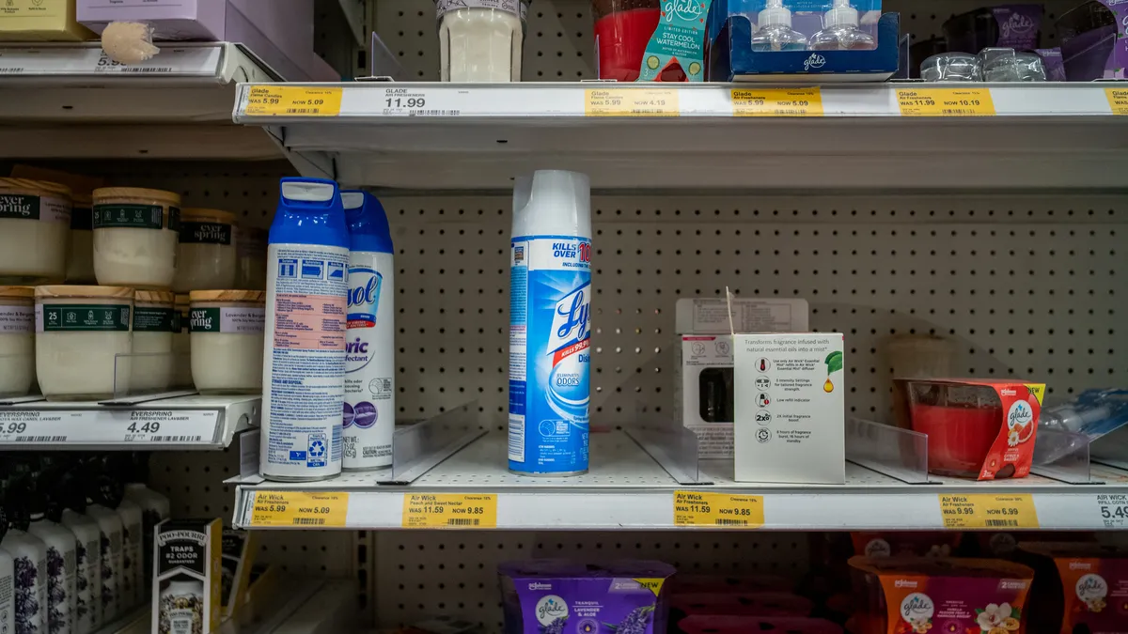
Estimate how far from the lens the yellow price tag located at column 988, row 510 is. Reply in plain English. Close to 65 cm.
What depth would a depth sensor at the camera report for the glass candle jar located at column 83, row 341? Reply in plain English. Estimated at 70 cm.
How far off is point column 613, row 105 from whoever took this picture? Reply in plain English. Roughly 67 cm.
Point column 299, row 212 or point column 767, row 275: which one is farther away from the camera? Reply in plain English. Point column 767, row 275 is further away.
